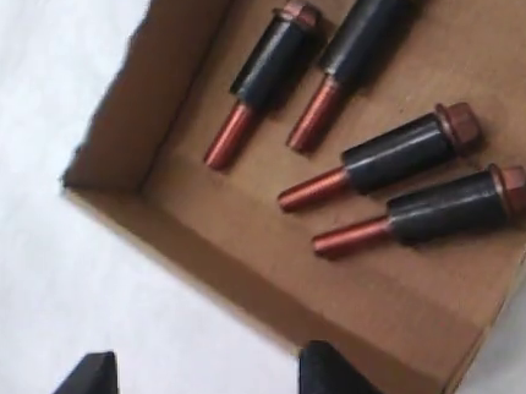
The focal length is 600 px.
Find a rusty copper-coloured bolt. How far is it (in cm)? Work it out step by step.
Pixel: (486, 200)
Edge pixels: (413, 192), (430, 240)
Span in the image = √((430 - 413)² + (240 - 192)²) = 51 px
Real span ≈ 1.7 cm
Distance from the camera = focal length × real span / span in the image = 600 × 1.7 / 51 = 20.0 cm
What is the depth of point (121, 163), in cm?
24.9
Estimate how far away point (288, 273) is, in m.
0.239
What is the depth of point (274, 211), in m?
0.242
